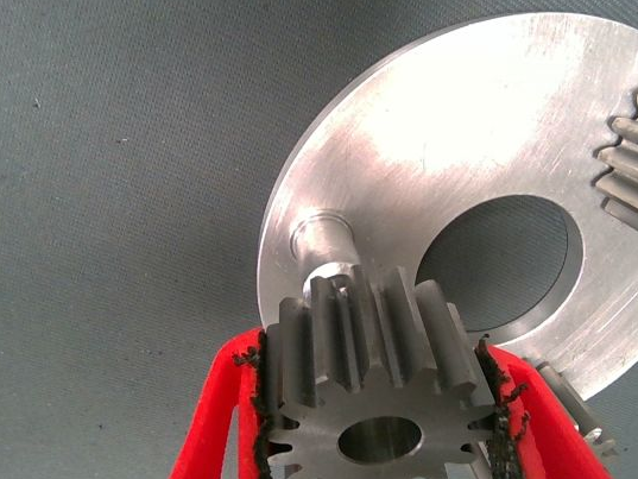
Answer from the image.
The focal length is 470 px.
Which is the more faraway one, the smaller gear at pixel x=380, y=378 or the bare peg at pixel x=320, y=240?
the bare peg
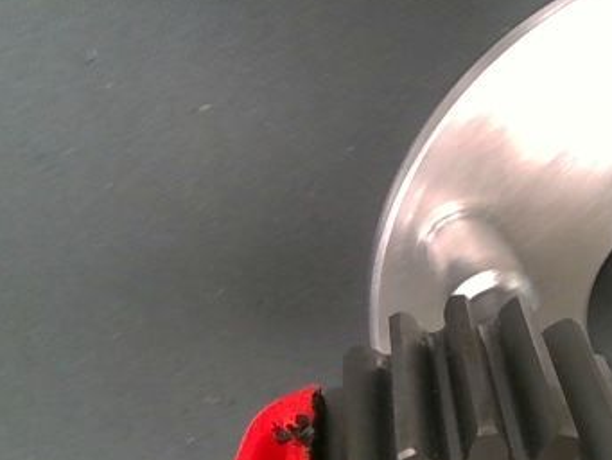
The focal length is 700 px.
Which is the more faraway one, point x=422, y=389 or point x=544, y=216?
point x=544, y=216
